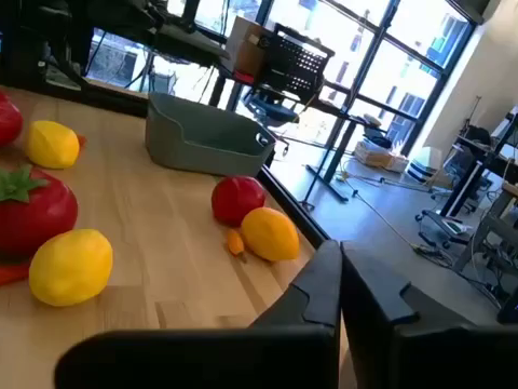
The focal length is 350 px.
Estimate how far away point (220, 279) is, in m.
0.358
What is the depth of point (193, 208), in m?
0.459
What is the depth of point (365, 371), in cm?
7.7
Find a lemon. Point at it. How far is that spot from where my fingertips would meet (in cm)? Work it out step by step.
Where the fingertips would meet: pixel (345, 255), depth ~ 10.9 cm
Lemon: pixel (71, 265), depth ~ 24.1 cm
Ahead = object depth - fingertip depth = 24.1 - 10.9 = 13.2 cm
Right of the fingertips ~ -17.8 cm
Down from the fingertips ~ 3.0 cm
Total distance = sqrt(ahead**2 + right**2 + down**2) = sqrt(13.2**2 + (-17.8)**2 + 3.0**2) = 22.4 cm
